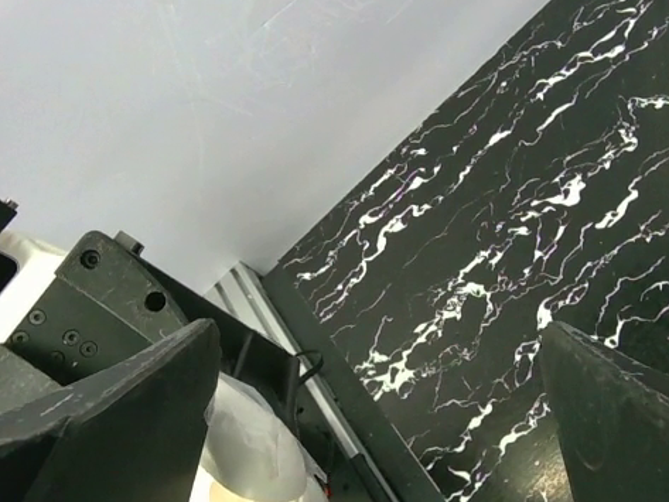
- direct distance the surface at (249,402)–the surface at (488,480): 0.37 m
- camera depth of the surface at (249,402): 0.16 m
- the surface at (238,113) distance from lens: 0.66 m
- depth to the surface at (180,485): 0.12 m
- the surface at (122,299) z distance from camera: 0.21 m
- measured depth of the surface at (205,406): 0.14 m
